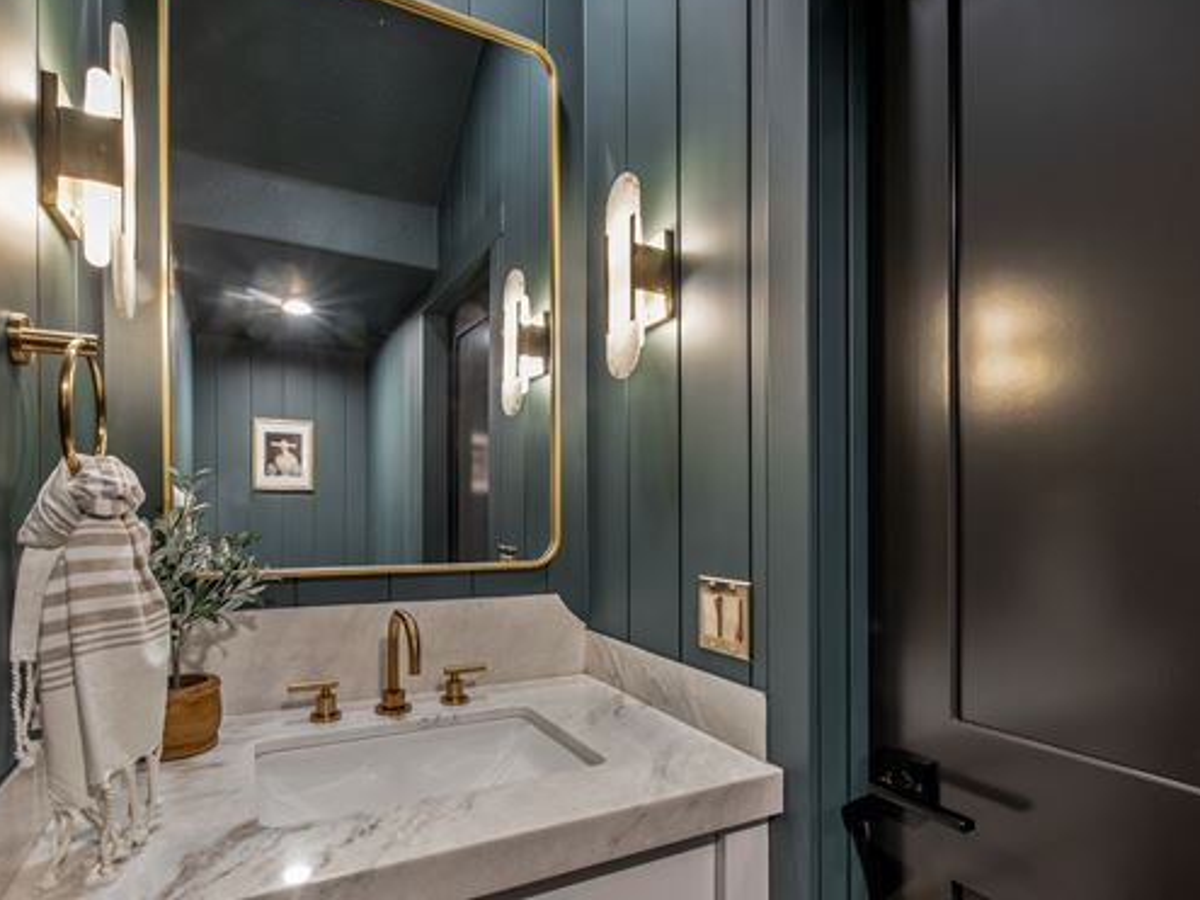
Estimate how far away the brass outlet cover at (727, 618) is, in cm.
113.4
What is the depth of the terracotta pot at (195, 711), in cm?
105.2
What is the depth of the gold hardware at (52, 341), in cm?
71.9
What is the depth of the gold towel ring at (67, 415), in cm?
69.7
